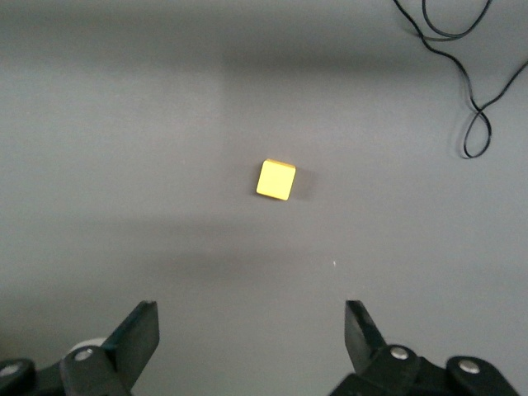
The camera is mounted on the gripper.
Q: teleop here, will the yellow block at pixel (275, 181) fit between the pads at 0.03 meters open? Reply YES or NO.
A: NO
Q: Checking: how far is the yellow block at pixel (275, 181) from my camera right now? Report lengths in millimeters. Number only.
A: 508
